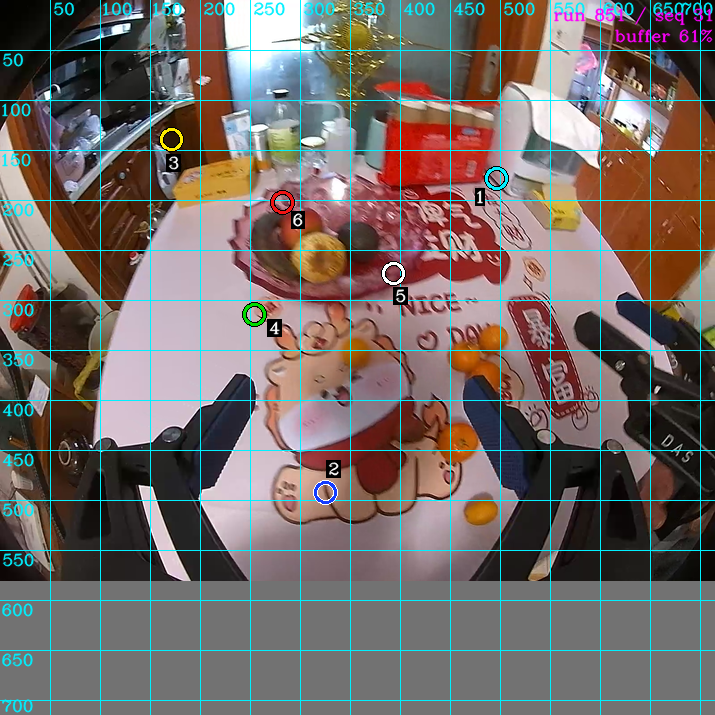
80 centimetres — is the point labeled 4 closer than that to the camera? yes
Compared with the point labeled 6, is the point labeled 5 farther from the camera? no
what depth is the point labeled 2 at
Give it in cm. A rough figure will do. 23 centimetres
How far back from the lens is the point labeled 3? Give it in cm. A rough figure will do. 136 centimetres
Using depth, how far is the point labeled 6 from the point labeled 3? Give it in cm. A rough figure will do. 181 centimetres
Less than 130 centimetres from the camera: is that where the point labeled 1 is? yes
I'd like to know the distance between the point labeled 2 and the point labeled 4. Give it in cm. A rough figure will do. 24 centimetres
